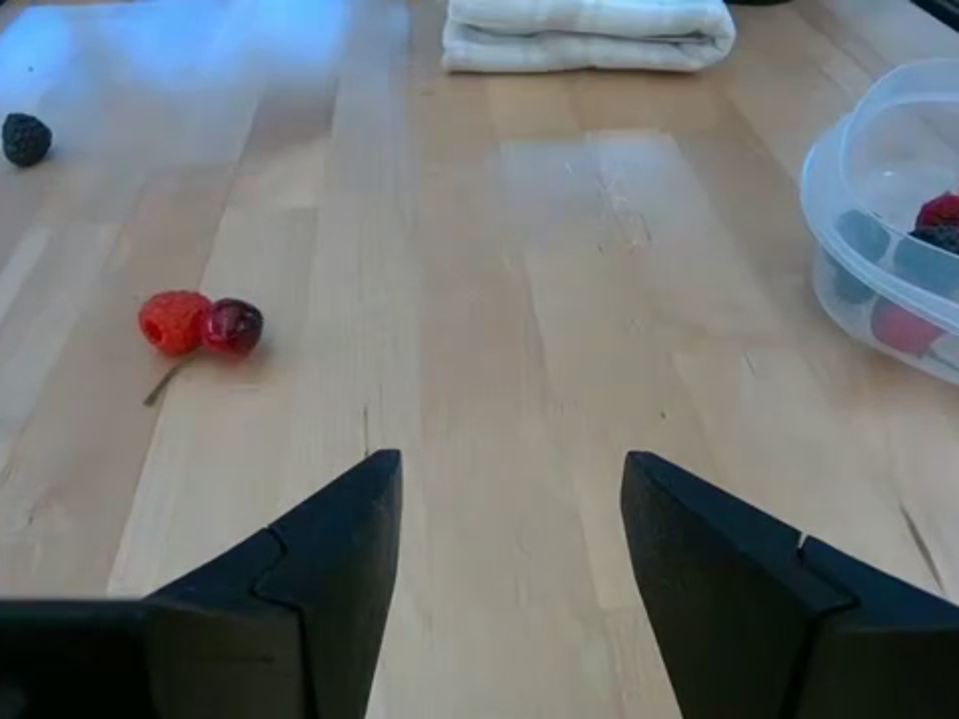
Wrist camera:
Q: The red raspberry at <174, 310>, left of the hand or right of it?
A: Left!
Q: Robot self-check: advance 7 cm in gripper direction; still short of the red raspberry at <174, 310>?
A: yep
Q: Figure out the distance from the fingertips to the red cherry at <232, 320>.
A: Approximately 16.0 cm.
